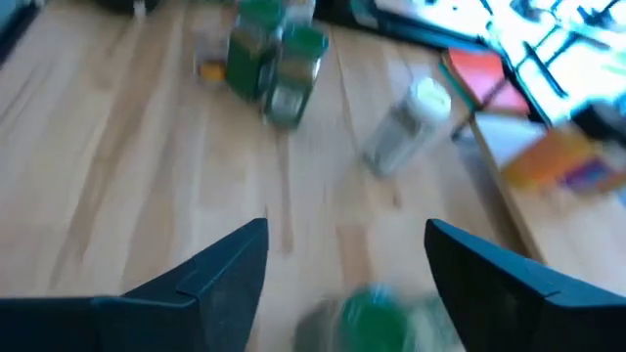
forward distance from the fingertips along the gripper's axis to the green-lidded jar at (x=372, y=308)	0.038 metres.
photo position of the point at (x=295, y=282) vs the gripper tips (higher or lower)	Lower.
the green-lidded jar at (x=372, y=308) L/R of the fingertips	Right.
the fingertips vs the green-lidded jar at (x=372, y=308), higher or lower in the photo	Higher.
